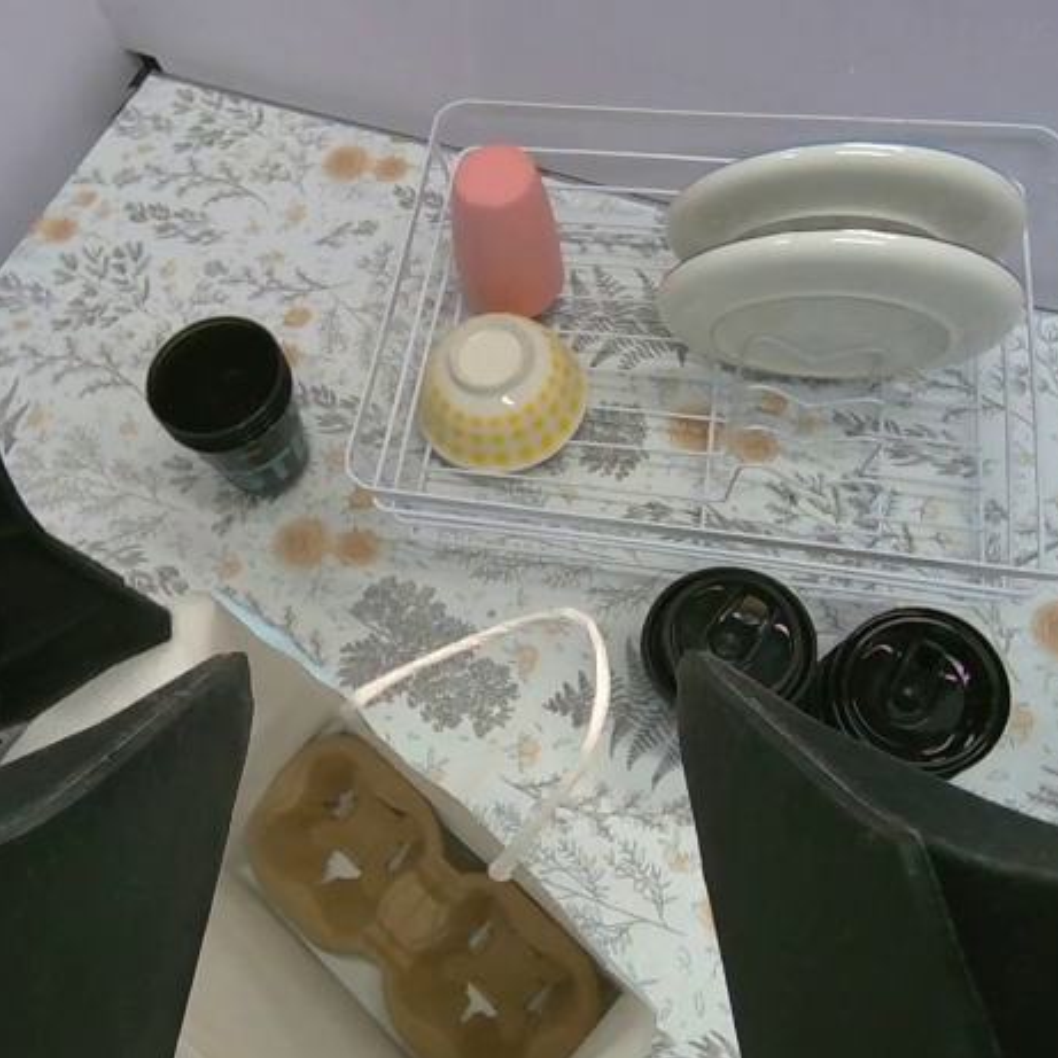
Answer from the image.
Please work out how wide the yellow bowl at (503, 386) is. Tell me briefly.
4.4 in or so.

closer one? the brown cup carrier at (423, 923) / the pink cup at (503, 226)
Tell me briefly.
The brown cup carrier, it seems.

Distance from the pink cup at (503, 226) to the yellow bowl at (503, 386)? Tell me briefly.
Around 4.0 in, point to point.

